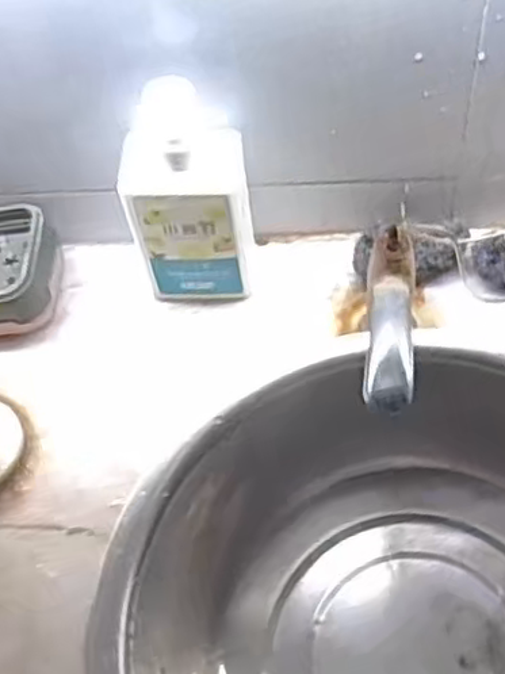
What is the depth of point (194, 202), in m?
0.565
